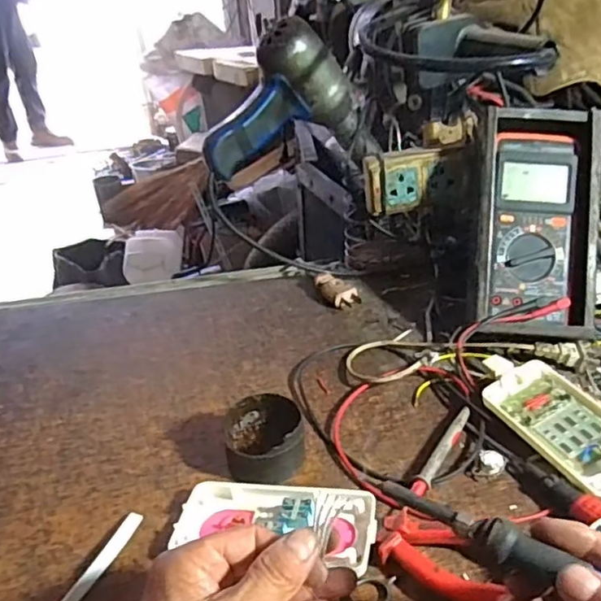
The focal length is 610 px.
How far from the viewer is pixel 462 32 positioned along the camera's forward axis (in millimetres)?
582

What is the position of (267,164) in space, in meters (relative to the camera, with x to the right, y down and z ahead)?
(-0.102, -0.428, 2.027)

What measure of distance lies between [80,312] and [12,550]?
0.29 metres

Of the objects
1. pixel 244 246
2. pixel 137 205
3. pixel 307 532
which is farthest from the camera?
pixel 137 205

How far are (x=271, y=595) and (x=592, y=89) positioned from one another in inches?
26.05

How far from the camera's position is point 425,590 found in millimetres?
348

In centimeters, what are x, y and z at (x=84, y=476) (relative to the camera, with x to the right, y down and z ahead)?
(-15.7, 13.0, 44.5)

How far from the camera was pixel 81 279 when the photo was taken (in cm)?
213.3

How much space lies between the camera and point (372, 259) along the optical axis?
0.69m

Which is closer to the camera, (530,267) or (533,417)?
(533,417)

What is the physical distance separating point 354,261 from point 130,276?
1.37m

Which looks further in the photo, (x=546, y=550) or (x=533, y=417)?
(x=533, y=417)

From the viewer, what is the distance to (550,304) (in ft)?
1.78

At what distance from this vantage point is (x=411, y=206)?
616mm

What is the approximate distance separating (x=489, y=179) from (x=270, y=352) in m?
0.25

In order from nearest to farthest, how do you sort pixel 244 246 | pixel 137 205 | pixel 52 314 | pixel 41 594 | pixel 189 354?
pixel 41 594
pixel 189 354
pixel 52 314
pixel 244 246
pixel 137 205

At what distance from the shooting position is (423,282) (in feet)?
2.14

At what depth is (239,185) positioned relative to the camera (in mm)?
2067

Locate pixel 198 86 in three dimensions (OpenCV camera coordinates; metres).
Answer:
(-0.394, -0.832, 2.542)

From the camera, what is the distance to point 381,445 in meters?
0.46

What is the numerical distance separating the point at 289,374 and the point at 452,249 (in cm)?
24.2

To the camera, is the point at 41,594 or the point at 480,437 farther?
the point at 480,437

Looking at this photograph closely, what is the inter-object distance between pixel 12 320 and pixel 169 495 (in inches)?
12.01
